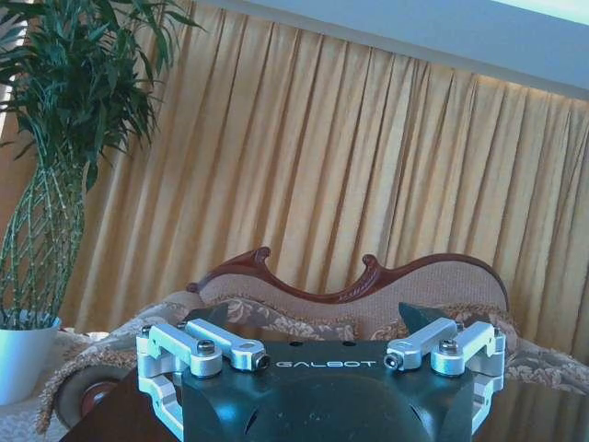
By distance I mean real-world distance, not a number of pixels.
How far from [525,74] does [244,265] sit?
2.107 metres

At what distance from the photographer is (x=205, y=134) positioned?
2386 millimetres

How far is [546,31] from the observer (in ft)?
5.919

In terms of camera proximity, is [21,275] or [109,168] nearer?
[21,275]

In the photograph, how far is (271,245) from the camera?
2.384 metres

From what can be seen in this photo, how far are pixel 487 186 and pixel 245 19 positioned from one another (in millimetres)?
2013

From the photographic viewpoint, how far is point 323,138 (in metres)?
2.426

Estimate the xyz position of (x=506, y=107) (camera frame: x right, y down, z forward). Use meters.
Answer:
(1.488, -0.835, 2.543)

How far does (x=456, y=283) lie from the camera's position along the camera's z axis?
1.878 metres

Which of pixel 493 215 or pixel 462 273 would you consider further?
pixel 493 215

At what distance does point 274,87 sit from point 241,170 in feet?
1.976

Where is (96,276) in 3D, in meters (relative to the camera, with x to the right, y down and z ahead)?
(-1.272, 0.326, 2.294)

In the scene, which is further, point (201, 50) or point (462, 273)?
point (201, 50)

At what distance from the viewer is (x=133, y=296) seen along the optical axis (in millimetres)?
2344

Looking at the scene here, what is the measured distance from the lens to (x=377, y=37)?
2331 millimetres

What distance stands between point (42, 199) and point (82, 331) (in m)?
1.098

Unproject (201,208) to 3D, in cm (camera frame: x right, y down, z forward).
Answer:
(-62.6, -11.2, 239.1)

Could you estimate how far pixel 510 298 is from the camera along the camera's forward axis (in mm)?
2516

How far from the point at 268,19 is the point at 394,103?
3.313 feet

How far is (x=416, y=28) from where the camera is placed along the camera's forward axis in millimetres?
2042

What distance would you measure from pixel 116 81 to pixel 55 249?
0.849 metres
